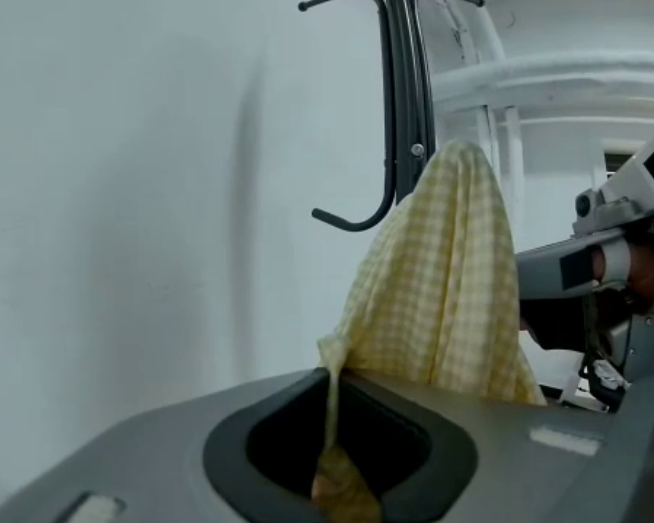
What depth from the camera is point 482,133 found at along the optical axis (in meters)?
1.129

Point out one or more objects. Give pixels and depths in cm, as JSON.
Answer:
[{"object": "yellow garment", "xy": [442, 289], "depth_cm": 10.6}, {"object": "black coat stand", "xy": [395, 70], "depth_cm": 19.3}]

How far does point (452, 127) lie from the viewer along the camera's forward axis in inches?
56.14

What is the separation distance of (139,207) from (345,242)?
1.959ft

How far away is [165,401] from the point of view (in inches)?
15.28

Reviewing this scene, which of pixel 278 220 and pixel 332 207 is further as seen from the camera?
pixel 332 207

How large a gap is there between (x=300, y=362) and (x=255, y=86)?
0.807 m

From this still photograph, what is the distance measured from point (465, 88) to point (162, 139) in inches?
60.04

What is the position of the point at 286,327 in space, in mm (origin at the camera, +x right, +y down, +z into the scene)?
(-118, 190, 616)

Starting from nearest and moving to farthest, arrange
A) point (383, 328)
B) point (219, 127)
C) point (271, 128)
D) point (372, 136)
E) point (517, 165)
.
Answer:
1. point (383, 328)
2. point (219, 127)
3. point (271, 128)
4. point (372, 136)
5. point (517, 165)

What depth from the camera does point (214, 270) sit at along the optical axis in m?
0.466

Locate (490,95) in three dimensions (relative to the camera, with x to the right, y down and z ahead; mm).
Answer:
(1003, -1028, 974)

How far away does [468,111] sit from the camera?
3.908 ft

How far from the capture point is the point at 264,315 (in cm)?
56.5

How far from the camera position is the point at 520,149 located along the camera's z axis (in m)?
0.993

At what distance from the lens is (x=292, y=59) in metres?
0.525

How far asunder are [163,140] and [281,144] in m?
0.294
